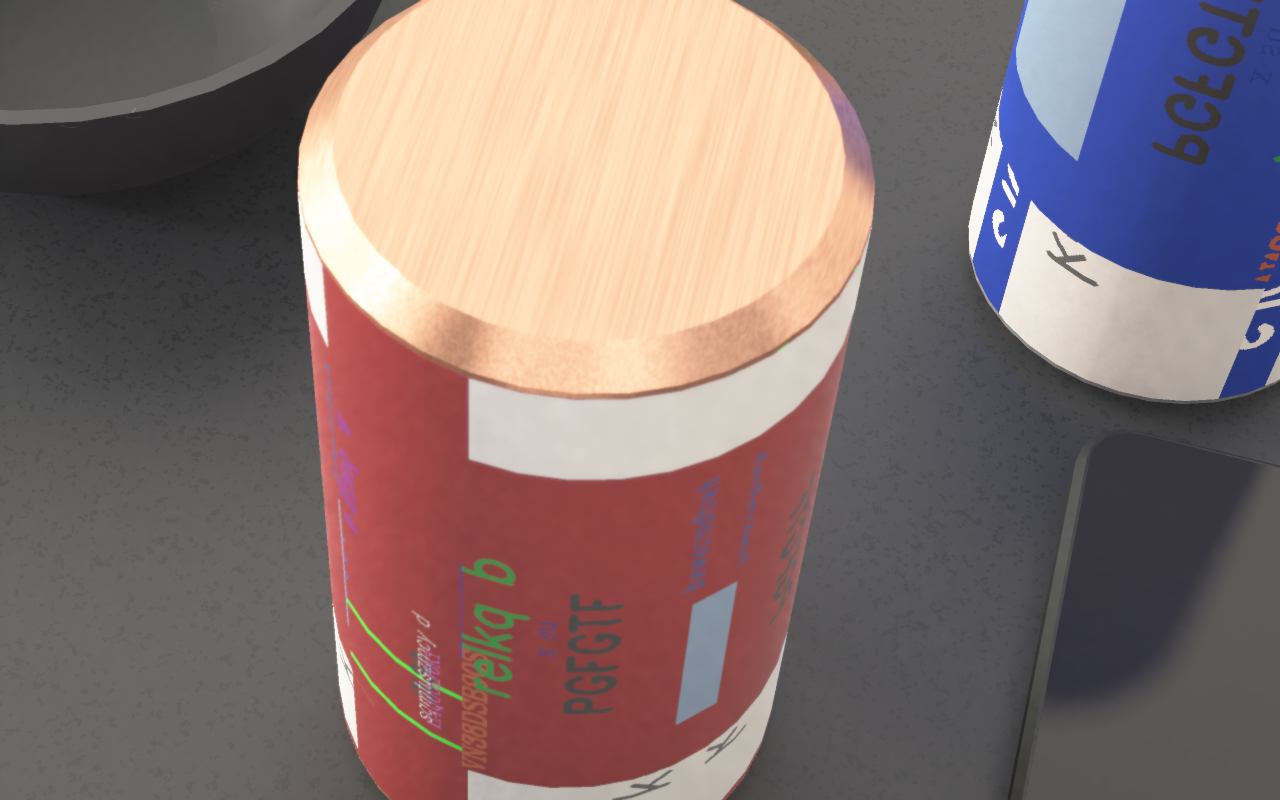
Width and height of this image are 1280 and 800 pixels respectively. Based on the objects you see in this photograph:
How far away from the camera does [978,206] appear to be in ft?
1.34

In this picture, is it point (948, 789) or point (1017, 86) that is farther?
point (1017, 86)

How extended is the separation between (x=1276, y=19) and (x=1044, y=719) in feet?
0.36

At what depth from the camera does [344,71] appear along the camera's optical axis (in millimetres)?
272

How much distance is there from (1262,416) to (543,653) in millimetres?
166

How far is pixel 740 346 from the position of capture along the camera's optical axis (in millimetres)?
252

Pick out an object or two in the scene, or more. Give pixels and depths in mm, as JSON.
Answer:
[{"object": "can", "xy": [573, 384], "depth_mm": 248}]

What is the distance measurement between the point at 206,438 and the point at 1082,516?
5.65 inches

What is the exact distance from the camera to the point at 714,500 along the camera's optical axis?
0.891 feet

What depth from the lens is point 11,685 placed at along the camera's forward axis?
0.36 m

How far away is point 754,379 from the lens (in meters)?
0.26

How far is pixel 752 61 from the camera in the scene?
27.5cm

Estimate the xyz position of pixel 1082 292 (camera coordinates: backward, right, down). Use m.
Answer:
(-0.385, 0.073, -0.018)

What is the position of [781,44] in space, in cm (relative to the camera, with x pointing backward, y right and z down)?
(-27.7, 1.7, -4.2)

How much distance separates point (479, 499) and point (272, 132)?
0.18m

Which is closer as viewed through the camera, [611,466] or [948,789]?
[611,466]

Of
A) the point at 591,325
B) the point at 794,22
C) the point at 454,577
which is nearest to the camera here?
the point at 591,325

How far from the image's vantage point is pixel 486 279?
0.827ft
